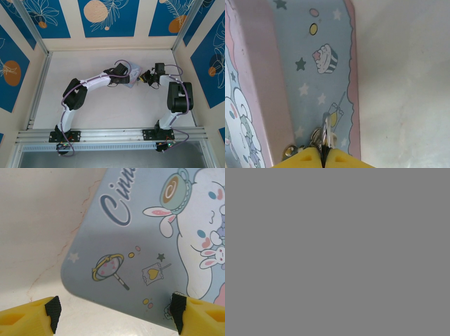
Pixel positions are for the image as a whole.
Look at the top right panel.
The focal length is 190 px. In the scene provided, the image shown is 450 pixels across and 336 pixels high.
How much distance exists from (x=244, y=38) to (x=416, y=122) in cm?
10.2

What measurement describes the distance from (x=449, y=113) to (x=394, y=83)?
0.107 ft

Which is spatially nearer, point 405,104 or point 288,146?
point 288,146

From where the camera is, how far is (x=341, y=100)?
0.122m

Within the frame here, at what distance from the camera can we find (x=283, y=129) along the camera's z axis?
90mm

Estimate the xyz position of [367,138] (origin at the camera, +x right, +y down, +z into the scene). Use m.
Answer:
(0.023, 0.042, 0.146)

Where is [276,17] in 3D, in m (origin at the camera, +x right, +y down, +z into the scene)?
(-0.026, -0.028, 0.080)

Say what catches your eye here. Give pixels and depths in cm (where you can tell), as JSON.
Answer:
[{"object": "tin", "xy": [314, 61], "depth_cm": 10.0}, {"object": "key", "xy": [327, 133]}, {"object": "padlock", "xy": [290, 151], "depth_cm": 9.5}]

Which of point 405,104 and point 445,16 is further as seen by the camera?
point 405,104

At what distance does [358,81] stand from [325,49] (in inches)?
1.67

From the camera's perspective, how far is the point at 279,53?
8.3cm

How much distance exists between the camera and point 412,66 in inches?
4.26

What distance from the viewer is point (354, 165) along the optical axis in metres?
0.074

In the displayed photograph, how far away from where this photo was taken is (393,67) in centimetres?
11.6

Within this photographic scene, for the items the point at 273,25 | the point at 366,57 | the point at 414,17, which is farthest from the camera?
the point at 366,57

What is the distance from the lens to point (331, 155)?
0.081 metres

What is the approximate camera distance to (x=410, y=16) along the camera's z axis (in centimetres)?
10.2

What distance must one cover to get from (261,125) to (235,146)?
6.0 centimetres
